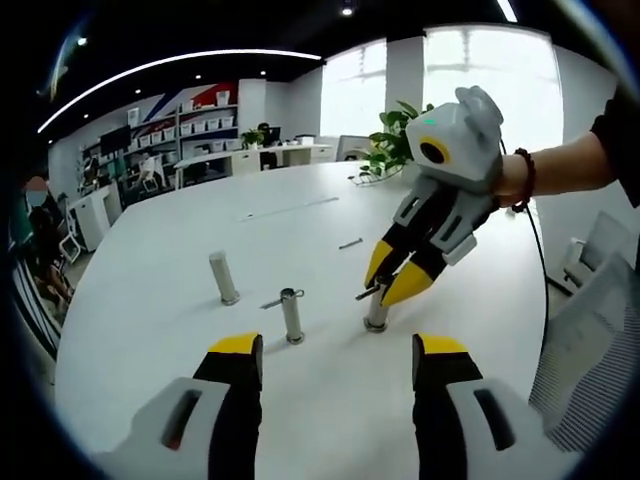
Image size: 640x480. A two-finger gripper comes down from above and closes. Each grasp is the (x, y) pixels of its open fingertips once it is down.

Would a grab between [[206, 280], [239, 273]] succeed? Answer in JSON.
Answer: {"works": true}

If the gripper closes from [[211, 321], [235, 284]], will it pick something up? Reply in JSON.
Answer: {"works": false, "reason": "misses"}

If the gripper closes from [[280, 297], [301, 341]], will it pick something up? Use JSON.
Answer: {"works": true}

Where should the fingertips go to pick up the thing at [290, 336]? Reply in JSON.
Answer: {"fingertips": [[250, 323], [316, 314]]}

